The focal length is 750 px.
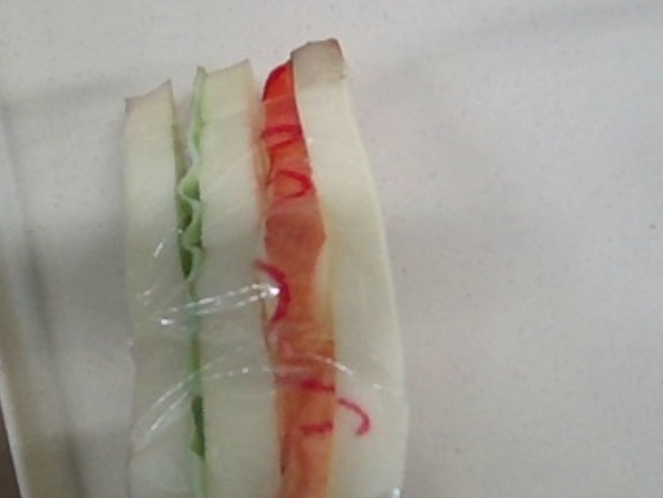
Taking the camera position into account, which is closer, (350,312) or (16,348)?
(350,312)

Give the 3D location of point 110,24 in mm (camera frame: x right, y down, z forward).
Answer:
(-56, -57, 190)

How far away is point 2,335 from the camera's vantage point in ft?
0.650

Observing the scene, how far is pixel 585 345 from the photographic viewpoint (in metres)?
0.205

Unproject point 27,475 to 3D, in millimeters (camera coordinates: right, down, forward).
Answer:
(-83, 62, 205)

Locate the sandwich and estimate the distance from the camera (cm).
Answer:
(264,329), 13.7 cm

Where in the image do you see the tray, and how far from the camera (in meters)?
(638, 156), 0.197 meters

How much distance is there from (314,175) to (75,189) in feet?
0.243

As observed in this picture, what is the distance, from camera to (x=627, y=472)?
0.210m

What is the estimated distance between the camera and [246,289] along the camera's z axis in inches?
5.58

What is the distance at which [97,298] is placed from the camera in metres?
0.200

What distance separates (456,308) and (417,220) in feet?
0.087

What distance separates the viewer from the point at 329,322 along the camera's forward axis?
5.43 inches

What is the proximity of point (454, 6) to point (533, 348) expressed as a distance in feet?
0.308

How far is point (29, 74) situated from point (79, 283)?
56mm

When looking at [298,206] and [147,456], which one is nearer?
[147,456]

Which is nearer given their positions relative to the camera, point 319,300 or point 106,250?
point 319,300

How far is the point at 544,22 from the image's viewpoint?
191 mm

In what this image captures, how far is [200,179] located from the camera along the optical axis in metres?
0.158
